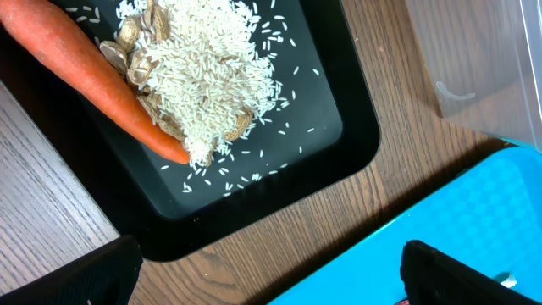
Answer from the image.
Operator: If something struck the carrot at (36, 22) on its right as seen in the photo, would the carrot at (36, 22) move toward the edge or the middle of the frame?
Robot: the edge
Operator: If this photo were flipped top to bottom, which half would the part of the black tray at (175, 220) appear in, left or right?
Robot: left
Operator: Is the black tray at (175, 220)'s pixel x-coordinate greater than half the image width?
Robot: no
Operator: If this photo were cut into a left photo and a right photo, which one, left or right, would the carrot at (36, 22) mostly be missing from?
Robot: right
